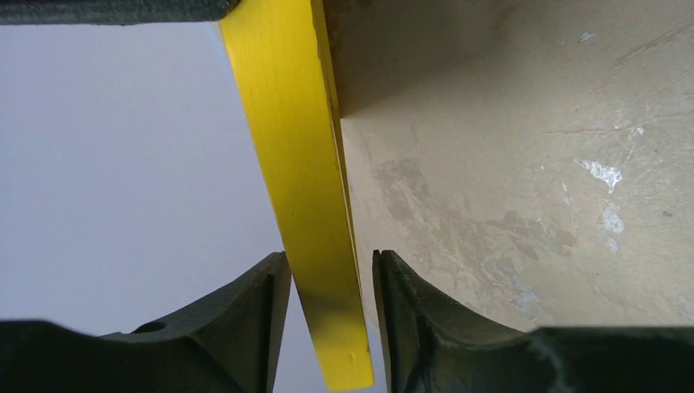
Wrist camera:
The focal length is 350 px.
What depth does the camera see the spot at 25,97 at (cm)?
48.2 centimetres
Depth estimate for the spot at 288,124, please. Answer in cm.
8.7 centimetres
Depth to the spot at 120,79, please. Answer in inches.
21.3 inches
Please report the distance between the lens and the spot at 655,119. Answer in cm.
19.6 centimetres
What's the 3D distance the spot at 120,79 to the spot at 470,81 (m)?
0.534 metres
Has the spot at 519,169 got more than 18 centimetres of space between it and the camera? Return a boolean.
true
